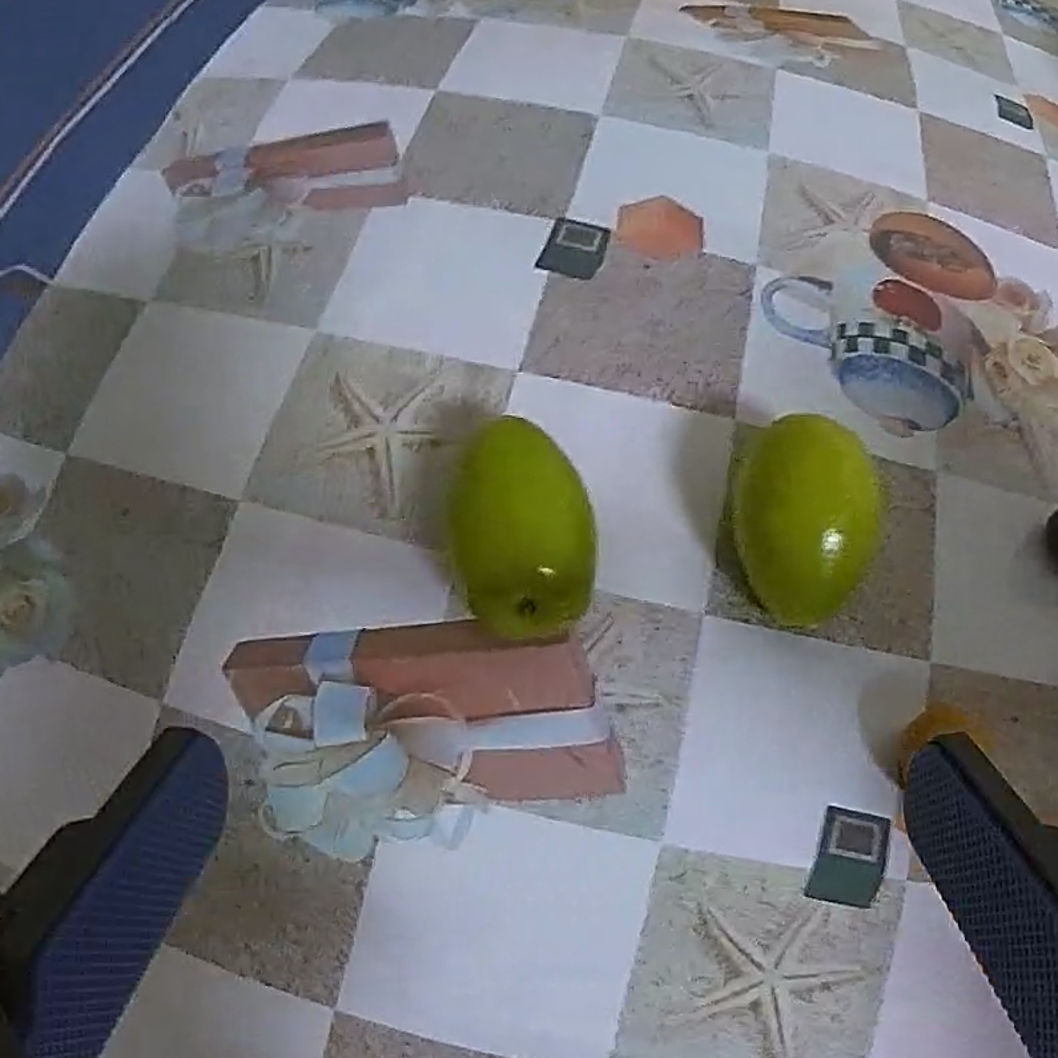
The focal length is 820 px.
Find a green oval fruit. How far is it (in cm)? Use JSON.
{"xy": [518, 502], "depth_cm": 18.9}
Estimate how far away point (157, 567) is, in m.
0.213
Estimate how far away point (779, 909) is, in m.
0.180
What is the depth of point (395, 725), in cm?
19.7
